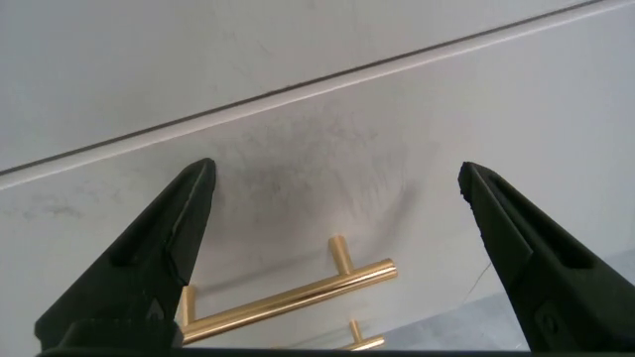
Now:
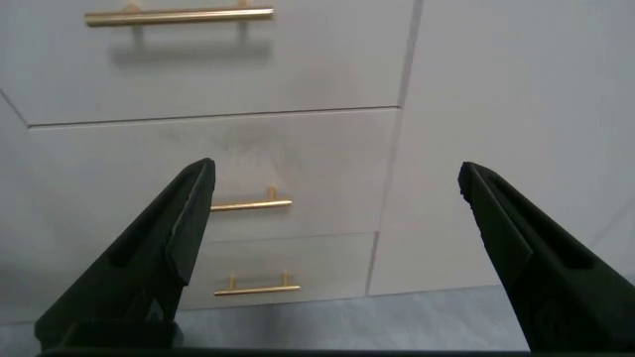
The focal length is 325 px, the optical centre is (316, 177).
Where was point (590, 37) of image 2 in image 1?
out of view
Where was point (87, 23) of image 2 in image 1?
out of view
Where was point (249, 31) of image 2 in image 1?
out of view
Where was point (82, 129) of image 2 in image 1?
out of view
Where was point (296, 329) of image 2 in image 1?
out of view
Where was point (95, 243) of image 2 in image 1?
out of view
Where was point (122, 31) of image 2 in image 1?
out of view
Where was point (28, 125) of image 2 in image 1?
out of view
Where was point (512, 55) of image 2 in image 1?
out of view
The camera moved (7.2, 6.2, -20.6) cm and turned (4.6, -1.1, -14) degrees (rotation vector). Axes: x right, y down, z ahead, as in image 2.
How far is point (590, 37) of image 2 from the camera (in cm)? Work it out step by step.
Match in image 1: out of view, so can't triangulate
Depth by eye ≈ 32.0 cm
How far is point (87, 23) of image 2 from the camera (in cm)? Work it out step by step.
Match in image 1: out of view, so can't triangulate
Depth by eye ≈ 24.2 cm
